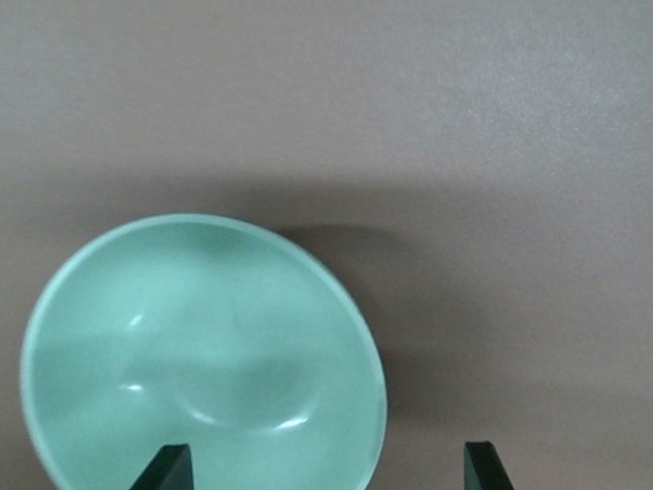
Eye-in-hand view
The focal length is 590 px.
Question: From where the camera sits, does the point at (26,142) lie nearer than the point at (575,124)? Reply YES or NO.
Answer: NO

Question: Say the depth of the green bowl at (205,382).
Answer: Maybe 0.269 m.

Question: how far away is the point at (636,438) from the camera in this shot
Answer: Maybe 0.245 m.

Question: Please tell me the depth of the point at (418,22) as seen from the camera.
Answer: 0.232 m, roughly.

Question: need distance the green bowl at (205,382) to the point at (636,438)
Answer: My estimate is 0.191 m.

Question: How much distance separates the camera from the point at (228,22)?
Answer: It's roughly 0.244 m from the lens.

